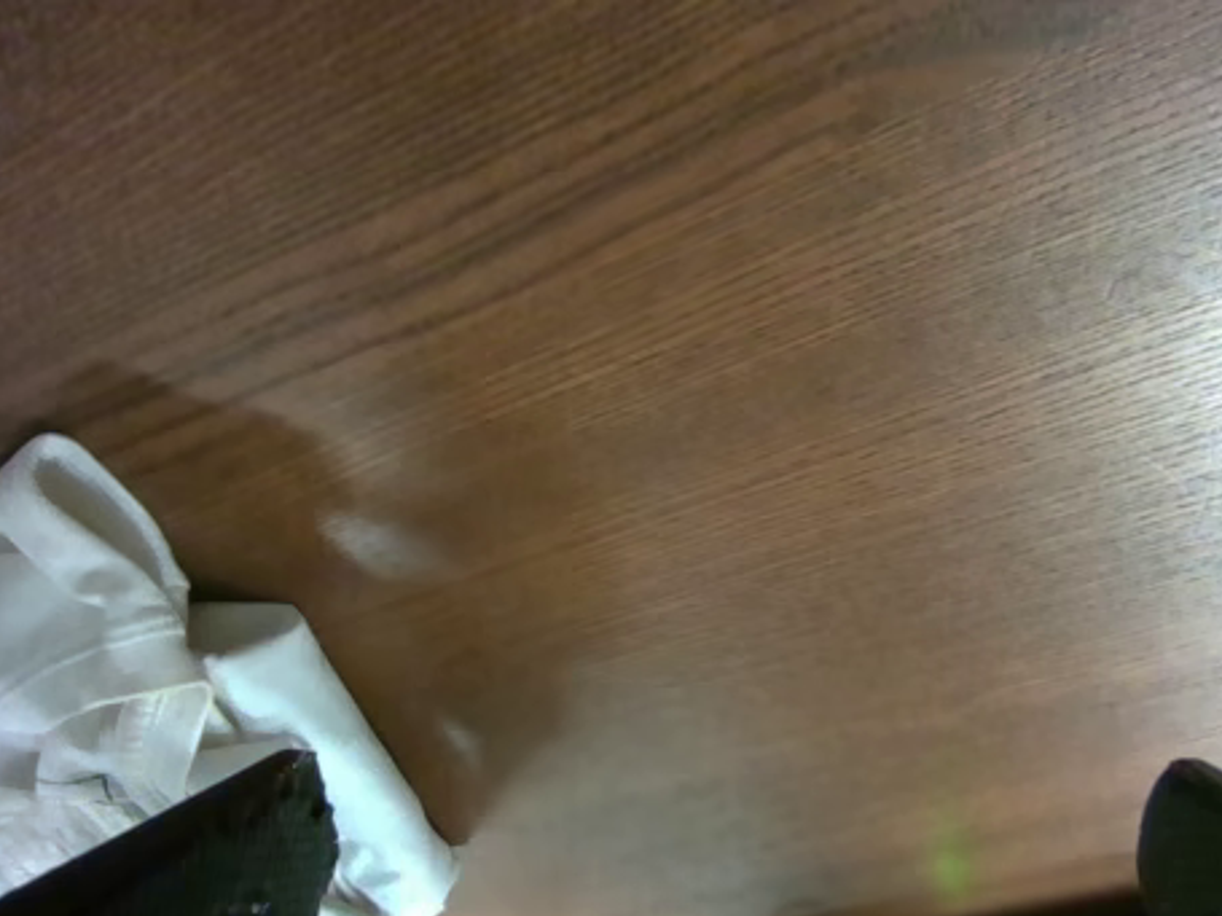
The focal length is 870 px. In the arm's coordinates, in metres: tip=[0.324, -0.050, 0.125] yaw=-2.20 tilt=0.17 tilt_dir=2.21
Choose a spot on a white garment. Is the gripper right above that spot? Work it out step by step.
White garment: pixel (65, 721)
Going straight down, the gripper lands at: (768, 313)
Error right in the picture ~ -0.203 m
Error up in the picture ~ -0.117 m
Picture right, in the arm's axes = (cos(yaw), sin(yaw)) = (cos(-2.20), sin(-2.20)) = (-0.589, -0.808)
Picture up, in the arm's axes = (-sin(yaw), cos(yaw)) = (0.808, -0.589)
Move = error right * picture right + error up * picture up = -0.203 * (-0.589, -0.808) + (-0.117) * (0.808, -0.589) = (0.025, 0.233) m
Target = tip + move = (0.324, -0.050) + (0.025, 0.233) = (0.349, 0.183) m
Length of the move = sqrt(0.025**2 + 0.233**2) = 0.234 m
Lined up (within 0.02 m)? 0.234 >= 0.02, so no
